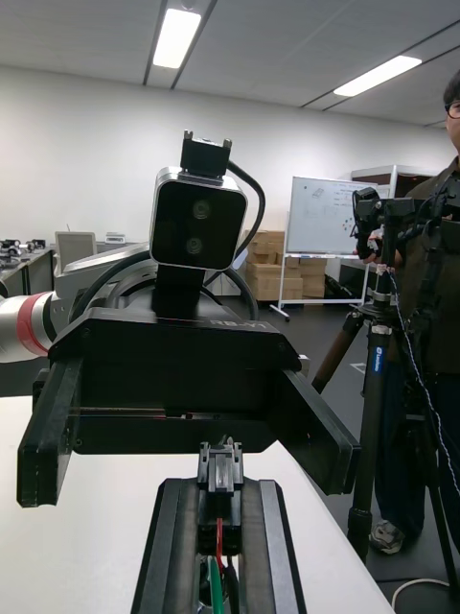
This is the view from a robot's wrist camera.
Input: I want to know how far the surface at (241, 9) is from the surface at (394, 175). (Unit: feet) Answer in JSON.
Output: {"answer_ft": 9.4}
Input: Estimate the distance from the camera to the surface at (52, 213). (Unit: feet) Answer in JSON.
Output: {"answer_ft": 15.2}
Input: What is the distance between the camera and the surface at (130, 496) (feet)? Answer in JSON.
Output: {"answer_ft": 2.2}
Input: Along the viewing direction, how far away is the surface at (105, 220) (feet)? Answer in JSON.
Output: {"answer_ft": 15.8}
